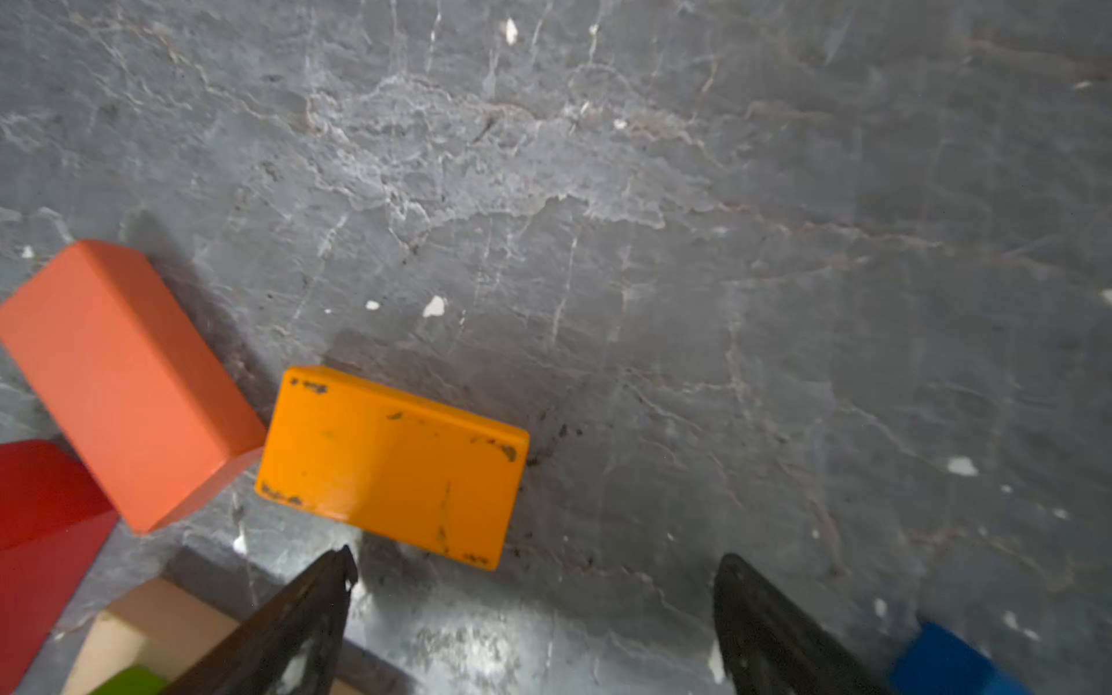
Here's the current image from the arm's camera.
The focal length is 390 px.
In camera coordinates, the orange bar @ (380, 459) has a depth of 8.7 centimeters.
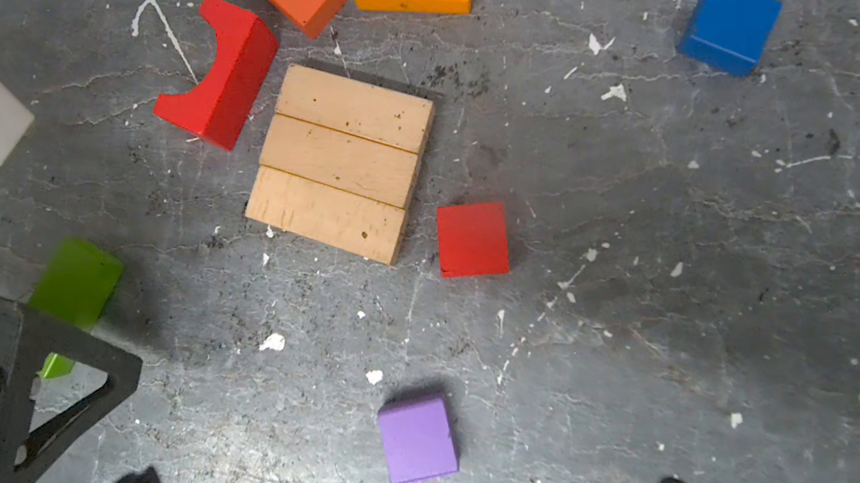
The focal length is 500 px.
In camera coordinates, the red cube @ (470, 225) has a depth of 22.5 centimeters.
